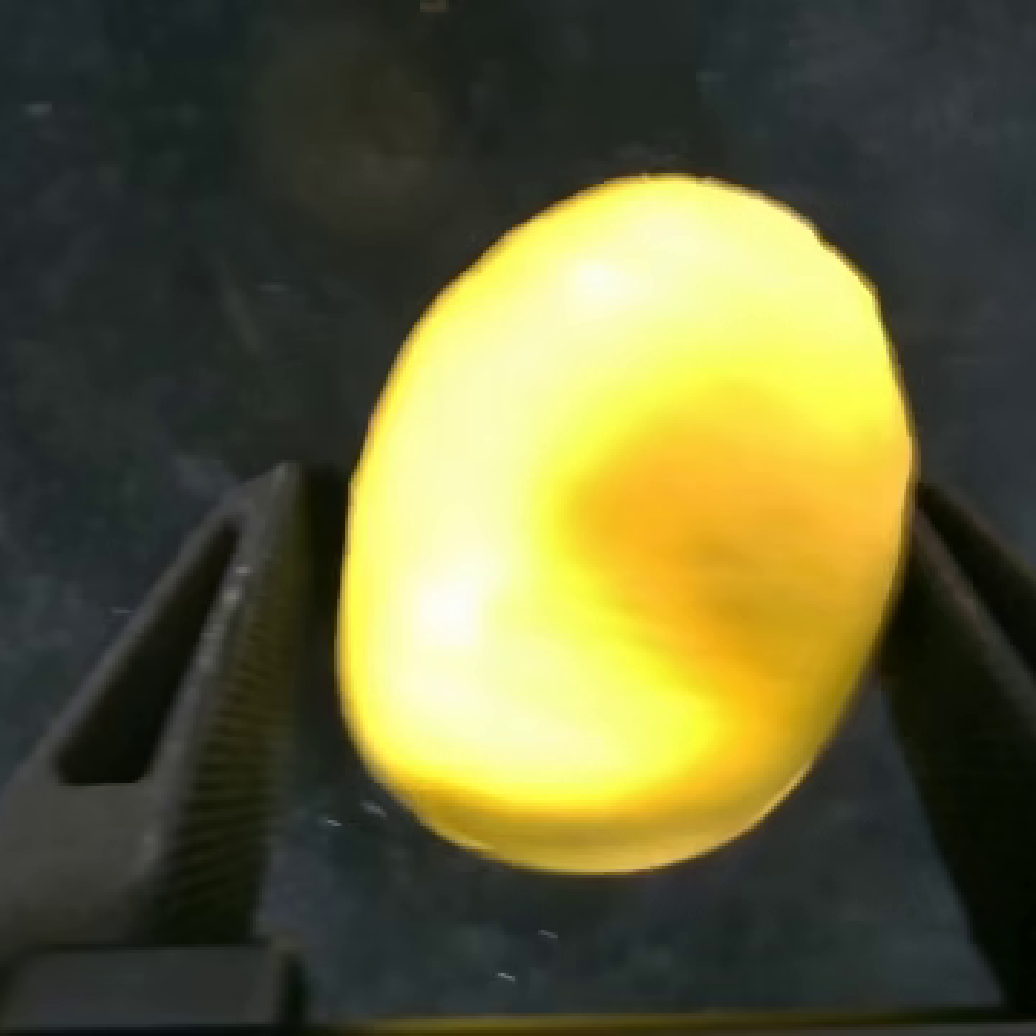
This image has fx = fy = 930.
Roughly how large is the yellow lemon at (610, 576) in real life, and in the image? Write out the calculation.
Actual span ≈ 7.0 cm
Edge pixels: (524, 865), (727, 187)
Apparent span = sqrt((727 - 524)^2 + (865 - 187)^2) = 708 px
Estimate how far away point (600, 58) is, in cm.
13.3
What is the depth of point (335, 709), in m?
0.136
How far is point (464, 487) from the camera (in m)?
0.082
